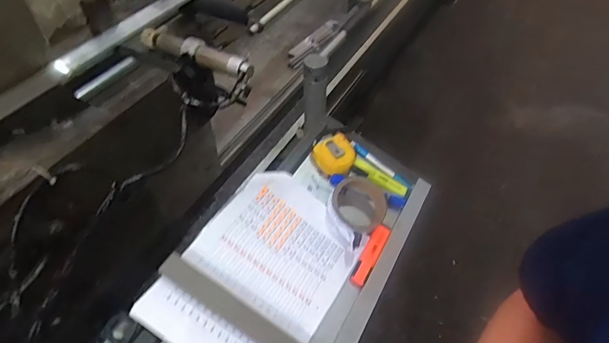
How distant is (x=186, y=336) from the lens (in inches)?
20.07

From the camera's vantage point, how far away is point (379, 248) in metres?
0.641

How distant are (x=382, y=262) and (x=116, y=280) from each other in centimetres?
62.5

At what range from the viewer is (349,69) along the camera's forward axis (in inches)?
81.06

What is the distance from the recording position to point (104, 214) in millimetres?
775

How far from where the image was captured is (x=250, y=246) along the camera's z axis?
601 mm

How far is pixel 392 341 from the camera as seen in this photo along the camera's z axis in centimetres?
145.5

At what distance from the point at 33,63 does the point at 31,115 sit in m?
0.104

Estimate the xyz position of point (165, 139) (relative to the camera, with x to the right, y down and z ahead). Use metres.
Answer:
(-0.282, -0.065, 0.837)

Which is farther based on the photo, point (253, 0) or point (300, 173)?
point (253, 0)

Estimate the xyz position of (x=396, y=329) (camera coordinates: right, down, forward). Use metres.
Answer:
(0.342, 0.583, 1.475)

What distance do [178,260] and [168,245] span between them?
1.715 feet

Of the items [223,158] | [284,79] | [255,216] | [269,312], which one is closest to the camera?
[269,312]

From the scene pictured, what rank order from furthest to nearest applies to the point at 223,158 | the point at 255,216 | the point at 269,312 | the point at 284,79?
the point at 284,79 > the point at 223,158 > the point at 255,216 > the point at 269,312

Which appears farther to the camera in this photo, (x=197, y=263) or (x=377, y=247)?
(x=377, y=247)

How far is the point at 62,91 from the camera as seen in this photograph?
2.859ft

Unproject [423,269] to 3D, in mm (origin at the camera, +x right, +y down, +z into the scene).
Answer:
(478, 395, 1615)

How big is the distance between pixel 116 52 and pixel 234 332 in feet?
2.179

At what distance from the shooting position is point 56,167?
66.9cm

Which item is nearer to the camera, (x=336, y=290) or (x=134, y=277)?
(x=336, y=290)

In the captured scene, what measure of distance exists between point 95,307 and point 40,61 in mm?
526

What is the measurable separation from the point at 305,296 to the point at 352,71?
5.455 ft

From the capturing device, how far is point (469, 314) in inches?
60.00
